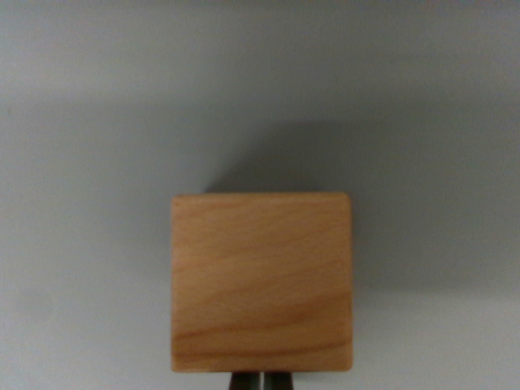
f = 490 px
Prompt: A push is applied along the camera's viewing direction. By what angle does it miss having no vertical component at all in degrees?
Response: about 87°

